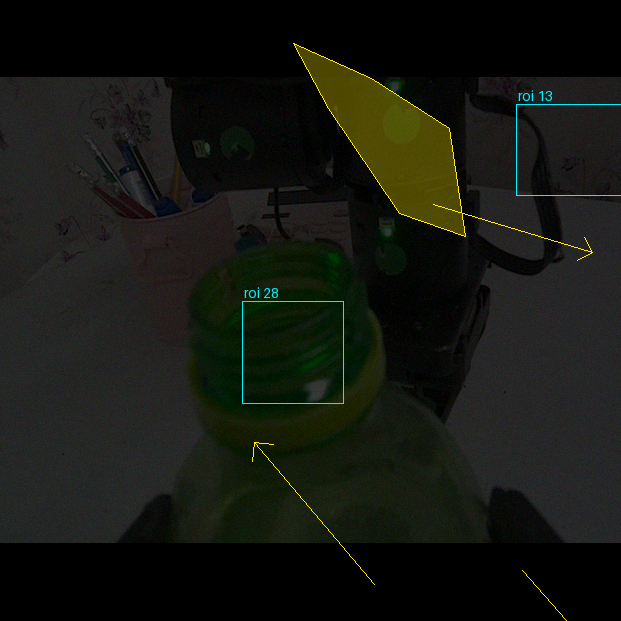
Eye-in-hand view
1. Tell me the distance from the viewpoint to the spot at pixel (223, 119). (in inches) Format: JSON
{"answer_in": 7.5}
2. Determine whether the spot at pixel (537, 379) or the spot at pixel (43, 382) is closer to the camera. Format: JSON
{"answer": "spot at pixel (537, 379)"}
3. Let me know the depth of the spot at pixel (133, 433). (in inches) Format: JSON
{"answer_in": 14.4}
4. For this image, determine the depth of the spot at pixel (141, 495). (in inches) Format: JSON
{"answer_in": 12.8}
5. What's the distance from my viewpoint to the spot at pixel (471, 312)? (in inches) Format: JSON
{"answer_in": 8.4}
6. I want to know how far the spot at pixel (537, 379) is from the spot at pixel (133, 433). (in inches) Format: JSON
{"answer_in": 11.3}
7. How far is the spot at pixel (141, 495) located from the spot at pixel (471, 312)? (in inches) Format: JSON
{"answer_in": 9.1}
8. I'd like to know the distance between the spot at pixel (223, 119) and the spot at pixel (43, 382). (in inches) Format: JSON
{"answer_in": 12.6}
